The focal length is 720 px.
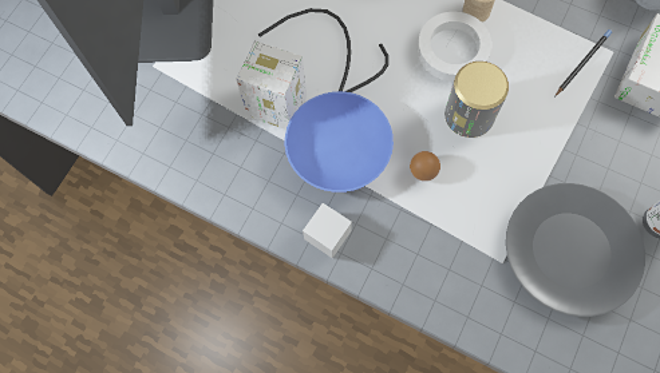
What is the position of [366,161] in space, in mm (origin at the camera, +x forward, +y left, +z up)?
(1065, -53, 38)

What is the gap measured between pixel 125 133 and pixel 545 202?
2.064 feet

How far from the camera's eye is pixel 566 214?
103.7 cm

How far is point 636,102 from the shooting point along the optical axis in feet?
3.547

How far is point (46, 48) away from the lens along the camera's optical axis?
3.755ft

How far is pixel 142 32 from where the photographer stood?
1136 mm

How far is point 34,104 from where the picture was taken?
3.652 feet

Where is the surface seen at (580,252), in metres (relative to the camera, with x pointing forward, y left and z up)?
(1.020, -0.344, -0.089)

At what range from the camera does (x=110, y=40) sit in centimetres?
87.4

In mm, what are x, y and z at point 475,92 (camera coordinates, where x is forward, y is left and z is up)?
(983, -198, 127)

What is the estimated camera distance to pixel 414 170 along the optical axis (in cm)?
103.3

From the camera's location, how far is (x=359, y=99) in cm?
106.4

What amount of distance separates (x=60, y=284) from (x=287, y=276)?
22.55 inches

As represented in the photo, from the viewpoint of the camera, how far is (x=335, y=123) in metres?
1.086
